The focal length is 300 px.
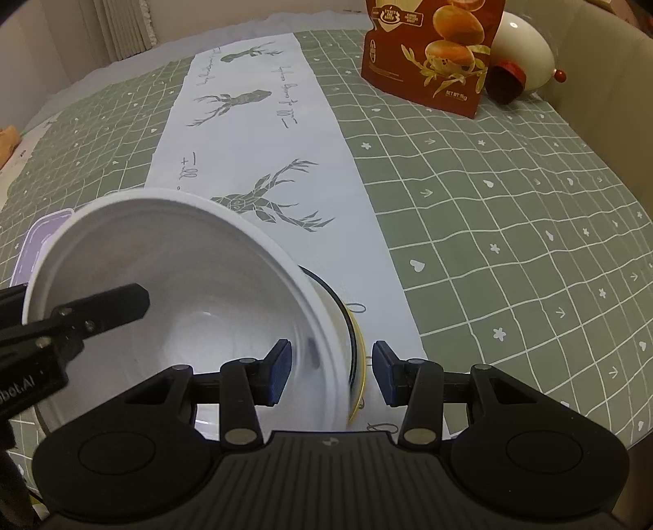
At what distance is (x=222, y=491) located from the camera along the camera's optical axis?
0.040 metres

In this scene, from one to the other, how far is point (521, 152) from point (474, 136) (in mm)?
87

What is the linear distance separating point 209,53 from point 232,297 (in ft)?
2.891

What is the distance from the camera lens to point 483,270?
0.292 metres

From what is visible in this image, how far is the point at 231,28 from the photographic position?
0.810 m

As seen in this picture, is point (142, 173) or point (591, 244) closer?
point (591, 244)

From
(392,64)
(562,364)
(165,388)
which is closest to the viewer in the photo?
(165,388)

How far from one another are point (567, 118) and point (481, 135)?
333 mm

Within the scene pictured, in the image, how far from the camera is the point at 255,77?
1.748 feet

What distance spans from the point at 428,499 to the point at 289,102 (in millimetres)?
554

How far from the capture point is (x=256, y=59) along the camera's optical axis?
0.590 metres

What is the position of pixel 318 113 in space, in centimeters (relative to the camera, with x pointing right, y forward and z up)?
(-1.7, 44.1, 26.2)

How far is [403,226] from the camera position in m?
0.324

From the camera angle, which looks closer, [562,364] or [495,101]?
[562,364]

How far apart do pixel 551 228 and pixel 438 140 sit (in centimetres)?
20.8

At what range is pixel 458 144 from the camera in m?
0.401

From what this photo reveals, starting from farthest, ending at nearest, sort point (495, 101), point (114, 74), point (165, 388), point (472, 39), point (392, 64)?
point (114, 74), point (495, 101), point (392, 64), point (472, 39), point (165, 388)

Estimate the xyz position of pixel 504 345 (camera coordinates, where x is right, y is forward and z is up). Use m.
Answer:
(0.165, 0.250, -0.065)

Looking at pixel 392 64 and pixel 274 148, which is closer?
pixel 274 148

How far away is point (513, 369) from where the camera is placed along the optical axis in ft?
0.778

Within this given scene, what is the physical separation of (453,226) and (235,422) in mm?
319

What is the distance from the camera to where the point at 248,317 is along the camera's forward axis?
0.485 feet

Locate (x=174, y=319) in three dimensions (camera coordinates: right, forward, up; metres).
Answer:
(-0.081, 0.144, -0.022)
